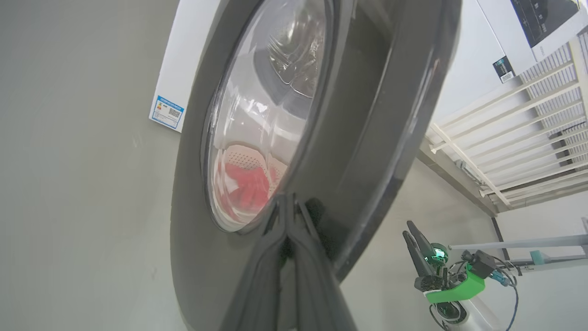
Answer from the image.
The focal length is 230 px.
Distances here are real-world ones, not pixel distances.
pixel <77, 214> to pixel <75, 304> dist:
20 cm
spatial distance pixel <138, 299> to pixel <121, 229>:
18 cm
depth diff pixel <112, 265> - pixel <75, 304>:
7 cm
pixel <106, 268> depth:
51 cm
